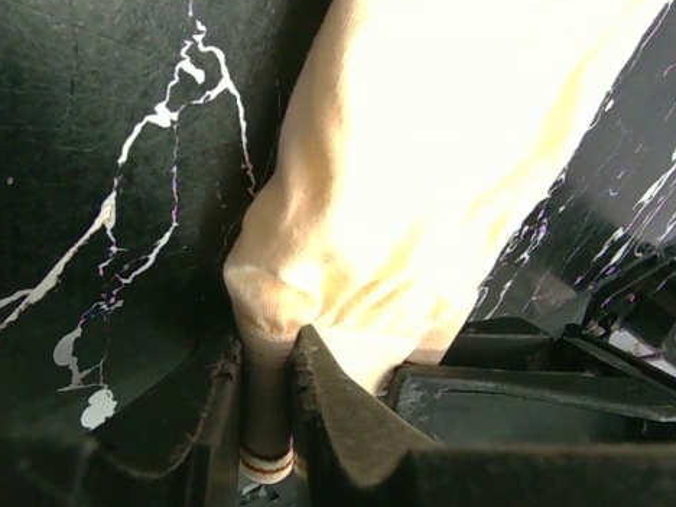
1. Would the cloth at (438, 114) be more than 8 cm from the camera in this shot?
Yes
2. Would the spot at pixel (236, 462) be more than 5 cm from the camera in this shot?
Yes
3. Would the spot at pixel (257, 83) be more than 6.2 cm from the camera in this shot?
Yes
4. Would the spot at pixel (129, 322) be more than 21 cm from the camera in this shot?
No
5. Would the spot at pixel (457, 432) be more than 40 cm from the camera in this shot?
No
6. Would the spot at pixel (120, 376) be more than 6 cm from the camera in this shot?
Yes
